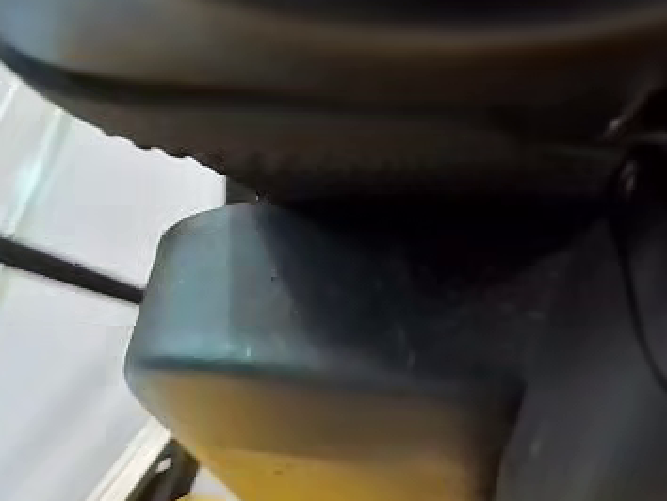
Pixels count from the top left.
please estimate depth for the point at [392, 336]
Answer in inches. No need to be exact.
3 inches from the camera.

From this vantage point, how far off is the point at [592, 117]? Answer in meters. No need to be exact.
The point at [592, 117] sits about 0.06 meters away.

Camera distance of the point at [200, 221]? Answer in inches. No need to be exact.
I'd estimate 4 inches.

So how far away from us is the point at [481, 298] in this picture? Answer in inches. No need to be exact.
I'd say 3 inches.

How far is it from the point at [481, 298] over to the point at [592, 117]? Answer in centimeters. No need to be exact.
3 centimeters or so.

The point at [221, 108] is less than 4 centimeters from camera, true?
no

